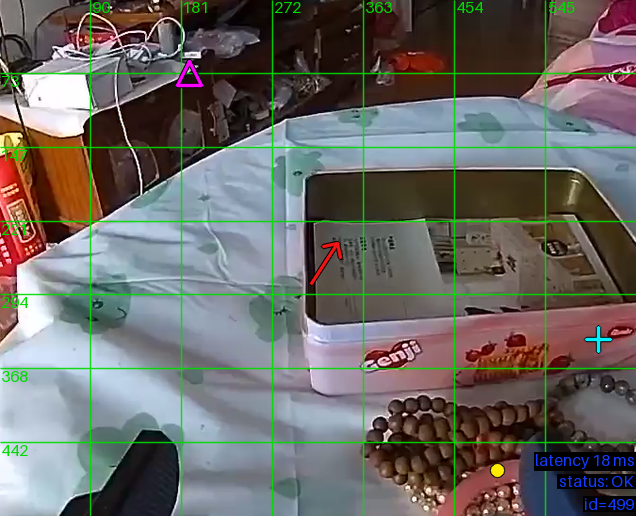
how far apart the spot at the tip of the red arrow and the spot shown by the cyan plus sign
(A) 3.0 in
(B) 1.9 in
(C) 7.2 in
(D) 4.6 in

C

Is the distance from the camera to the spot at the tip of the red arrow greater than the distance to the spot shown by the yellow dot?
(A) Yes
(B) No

A

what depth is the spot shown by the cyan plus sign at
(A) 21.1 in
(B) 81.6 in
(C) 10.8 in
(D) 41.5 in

C

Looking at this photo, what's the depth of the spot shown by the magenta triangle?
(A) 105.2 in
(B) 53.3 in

B

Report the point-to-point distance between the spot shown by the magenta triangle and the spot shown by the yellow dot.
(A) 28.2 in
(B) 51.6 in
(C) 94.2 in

B

